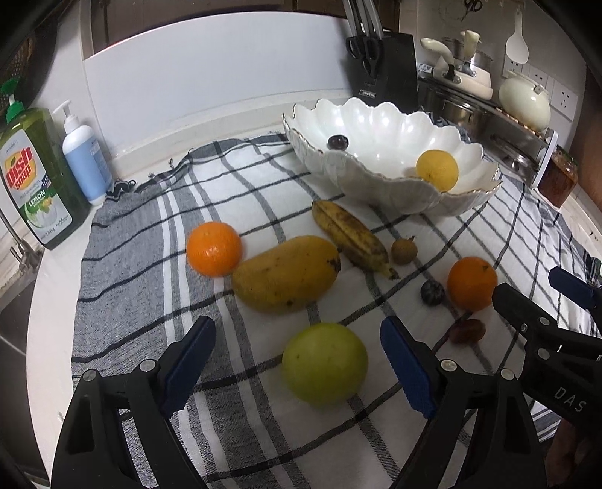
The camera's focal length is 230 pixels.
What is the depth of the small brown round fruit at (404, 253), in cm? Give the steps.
Actual size: about 2.3 cm
Endpoints: (399, 238), (408, 264)
Size in pixels = sqrt((408 - 399)^2 + (264 - 238)^2) = 28 px
Depth = focal length * actual size / size in pixels = 230 * 2.3 / 28 = 18.9 cm
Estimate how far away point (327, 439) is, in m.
0.11
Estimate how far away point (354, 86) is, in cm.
40.2
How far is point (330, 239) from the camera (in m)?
0.21
